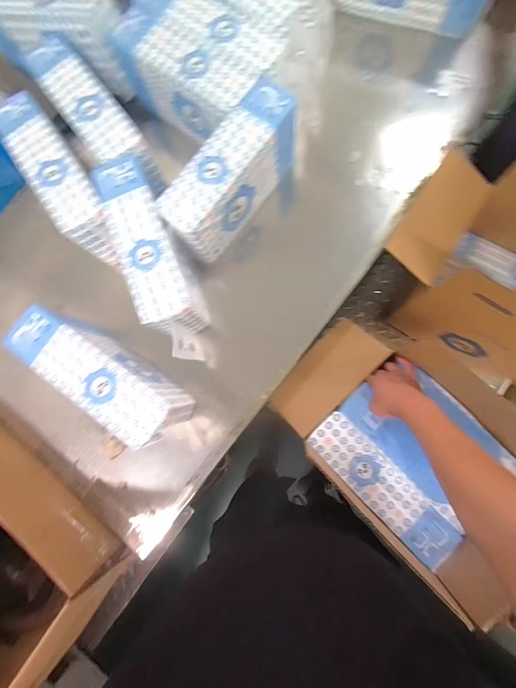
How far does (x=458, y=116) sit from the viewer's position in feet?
2.285

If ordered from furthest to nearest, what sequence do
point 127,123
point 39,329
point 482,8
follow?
point 482,8, point 127,123, point 39,329

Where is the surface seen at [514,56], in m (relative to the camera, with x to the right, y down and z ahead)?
(0.595, -0.666, 0.708)

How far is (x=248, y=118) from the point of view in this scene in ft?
1.855

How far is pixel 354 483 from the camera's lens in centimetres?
59.6

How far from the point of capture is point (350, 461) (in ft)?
1.972

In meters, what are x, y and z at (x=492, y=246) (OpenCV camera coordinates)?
(0.585, -0.243, 0.762)

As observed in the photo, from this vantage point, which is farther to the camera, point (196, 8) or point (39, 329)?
point (196, 8)

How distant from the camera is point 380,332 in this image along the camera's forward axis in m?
0.963

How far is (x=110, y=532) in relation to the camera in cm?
61.3

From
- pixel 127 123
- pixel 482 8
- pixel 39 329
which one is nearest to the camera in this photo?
pixel 39 329

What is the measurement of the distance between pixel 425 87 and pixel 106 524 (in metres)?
1.202

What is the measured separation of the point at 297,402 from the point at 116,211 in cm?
50.7

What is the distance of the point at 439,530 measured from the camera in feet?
1.871

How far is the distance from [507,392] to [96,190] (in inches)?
47.84

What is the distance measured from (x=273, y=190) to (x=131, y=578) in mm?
1132

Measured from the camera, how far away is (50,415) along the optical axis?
26.23 inches

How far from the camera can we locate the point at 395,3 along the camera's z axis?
2.297ft

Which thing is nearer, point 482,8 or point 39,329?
point 39,329

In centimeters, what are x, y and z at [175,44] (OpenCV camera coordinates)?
(-16.3, -58.8, 60.0)

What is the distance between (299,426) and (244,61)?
2.348 feet

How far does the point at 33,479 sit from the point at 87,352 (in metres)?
0.305

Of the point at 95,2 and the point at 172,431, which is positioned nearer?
the point at 172,431
